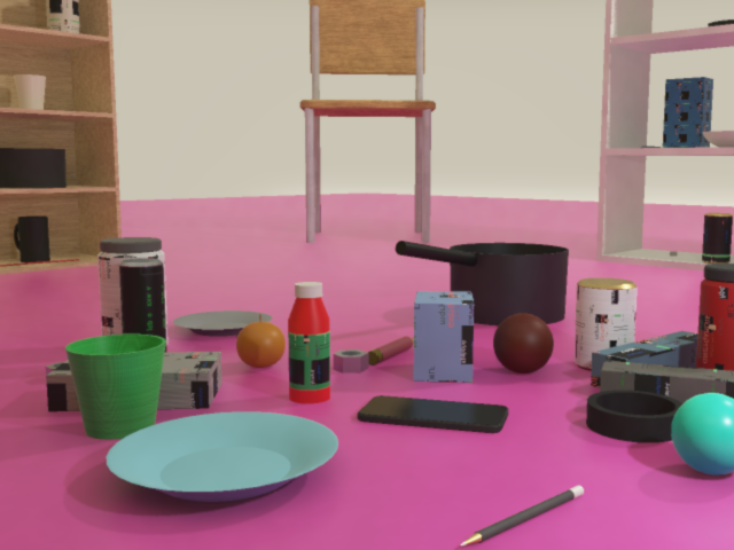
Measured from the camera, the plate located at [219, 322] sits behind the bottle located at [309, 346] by 0.43 m.
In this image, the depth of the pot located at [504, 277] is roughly 1.25 m.
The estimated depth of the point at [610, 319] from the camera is 0.96 m.
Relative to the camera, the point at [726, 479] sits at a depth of 0.64 m.
